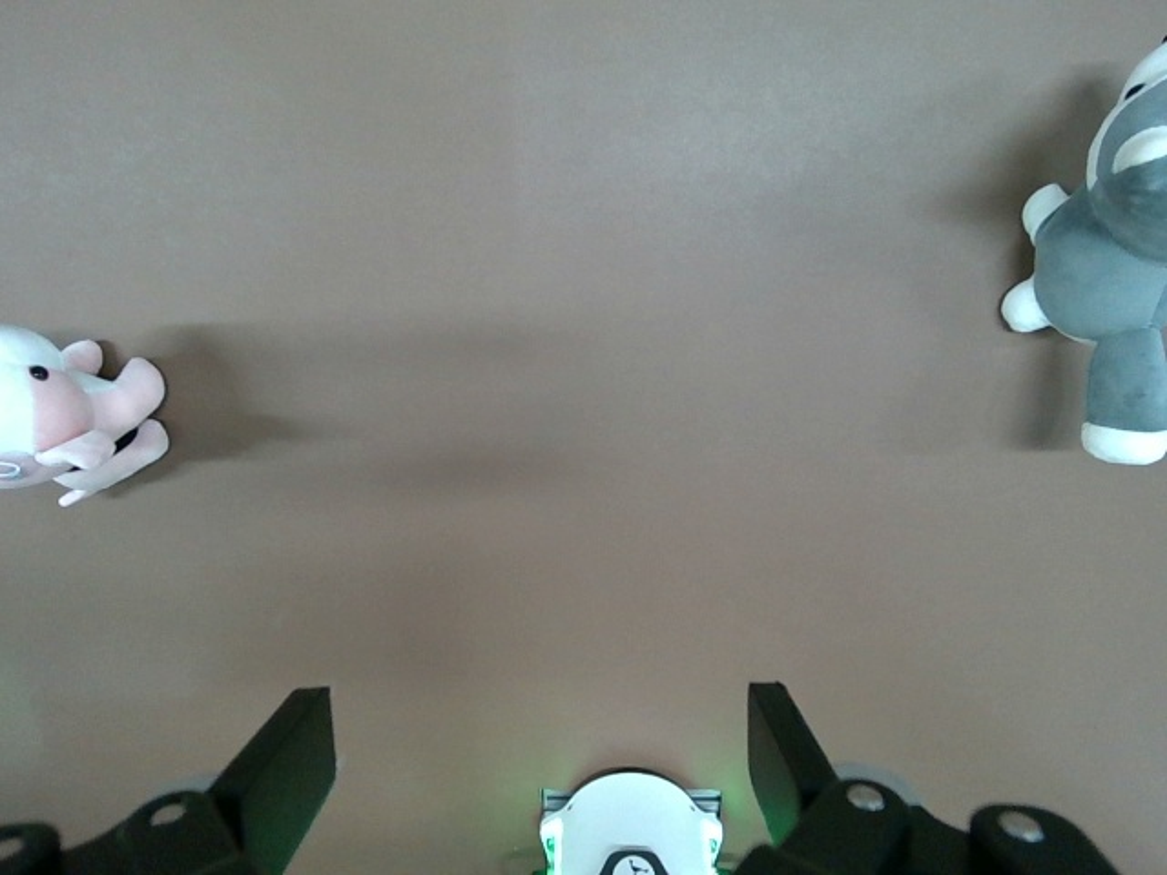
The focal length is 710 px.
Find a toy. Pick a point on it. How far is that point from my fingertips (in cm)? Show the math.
Where the fingertips would meet: at (541, 697), depth ≈ 16.4 cm
Toy: at (70, 420), depth ≈ 49.7 cm
Ahead = object depth - fingertip depth = 49.7 - 16.4 = 33.3 cm
Right of the fingertips ≈ -35.8 cm
Down from the fingertips ≈ -7.4 cm
Straight-line distance = √(ahead² + right² + down²) = √(33.3² + (-35.8)² + (-7.4)²) = 49.4 cm
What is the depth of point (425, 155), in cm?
54.9
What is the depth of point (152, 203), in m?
0.566
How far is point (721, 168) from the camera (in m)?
0.545
